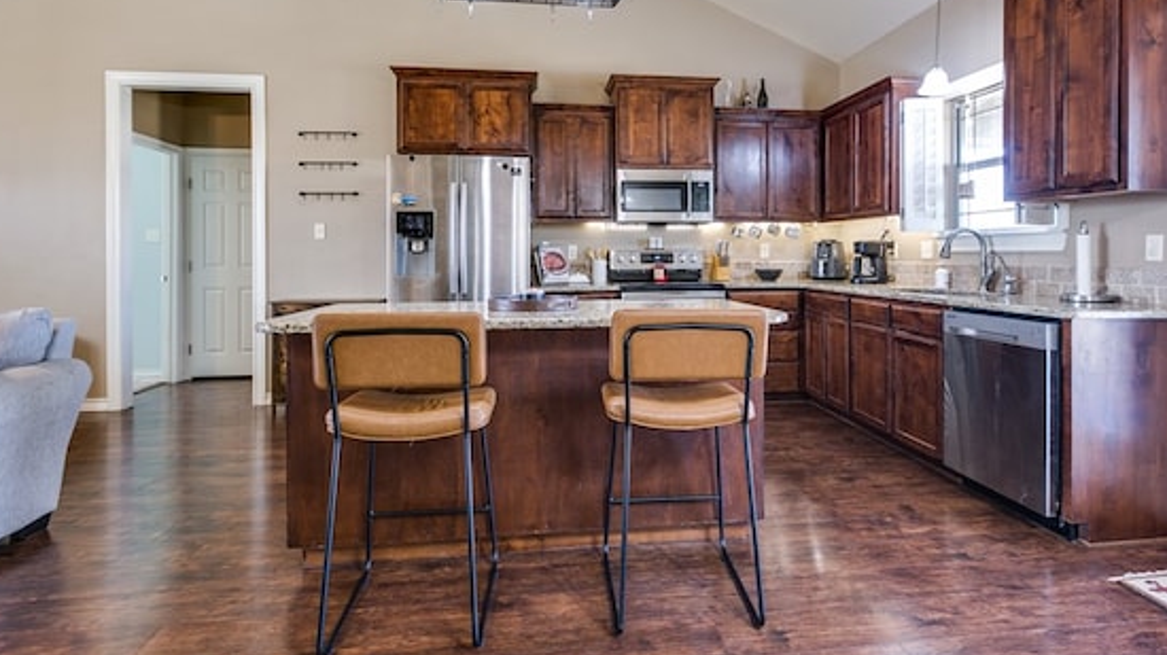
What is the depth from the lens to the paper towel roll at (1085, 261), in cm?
283.0
